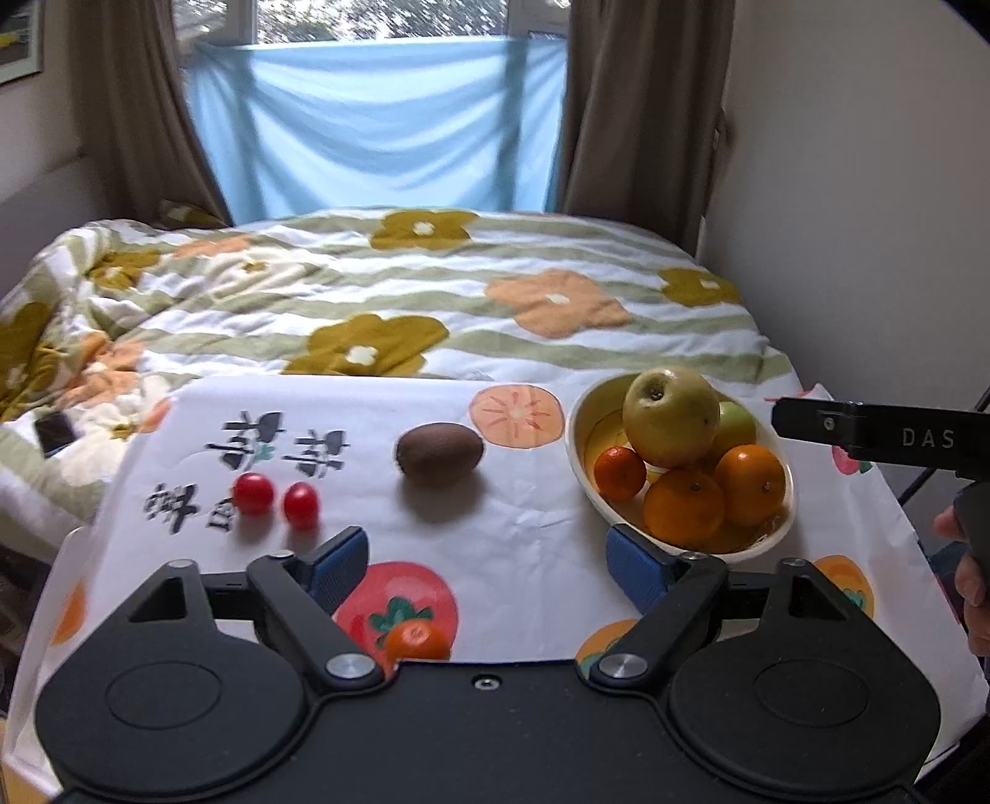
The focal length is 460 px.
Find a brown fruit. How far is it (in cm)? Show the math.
Position in the image: (441, 453)
Edges: (395, 455), (481, 455)
Span in pixels = 481 − 395 = 86 px
Actual span ≈ 6.3 cm
Depth = focal length × actual span ÷ span in pixels = 460 × 6.3 ÷ 86 = 33.7 cm
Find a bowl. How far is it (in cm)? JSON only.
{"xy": [596, 417], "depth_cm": 38.8}
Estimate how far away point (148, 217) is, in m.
1.259
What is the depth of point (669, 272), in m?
1.084
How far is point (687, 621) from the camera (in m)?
0.074
